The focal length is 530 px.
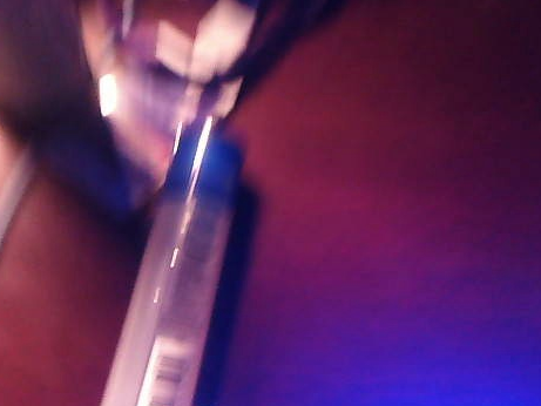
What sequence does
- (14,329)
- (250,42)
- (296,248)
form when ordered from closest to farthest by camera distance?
(14,329), (296,248), (250,42)

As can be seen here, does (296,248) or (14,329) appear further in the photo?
(296,248)

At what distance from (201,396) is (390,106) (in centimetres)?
20.6

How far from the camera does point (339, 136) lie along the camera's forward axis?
0.324 m

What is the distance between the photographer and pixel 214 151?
0.265 metres

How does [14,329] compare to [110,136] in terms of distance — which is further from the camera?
[110,136]

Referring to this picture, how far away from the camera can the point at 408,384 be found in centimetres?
27.4

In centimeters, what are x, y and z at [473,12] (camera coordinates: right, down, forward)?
(14.2, -13.4, 38.0)

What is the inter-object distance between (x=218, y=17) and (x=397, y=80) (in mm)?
121

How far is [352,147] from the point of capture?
323 mm

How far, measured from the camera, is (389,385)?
27.2 centimetres

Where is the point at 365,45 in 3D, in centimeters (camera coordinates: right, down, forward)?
(6.3, -10.4, 35.4)

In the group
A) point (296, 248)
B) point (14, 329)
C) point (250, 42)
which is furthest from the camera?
point (250, 42)

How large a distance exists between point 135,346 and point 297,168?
140 mm

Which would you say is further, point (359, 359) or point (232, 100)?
point (232, 100)

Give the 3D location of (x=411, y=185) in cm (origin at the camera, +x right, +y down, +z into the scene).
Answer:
(8.4, -1.0, 31.9)

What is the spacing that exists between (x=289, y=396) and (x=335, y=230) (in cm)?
9.2

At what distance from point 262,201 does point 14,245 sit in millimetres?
131

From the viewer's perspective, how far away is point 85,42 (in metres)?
0.316

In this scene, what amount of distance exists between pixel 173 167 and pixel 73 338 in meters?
0.096

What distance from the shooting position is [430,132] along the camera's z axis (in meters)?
0.336

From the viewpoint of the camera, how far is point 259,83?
32.9cm

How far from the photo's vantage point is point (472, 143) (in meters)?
0.337
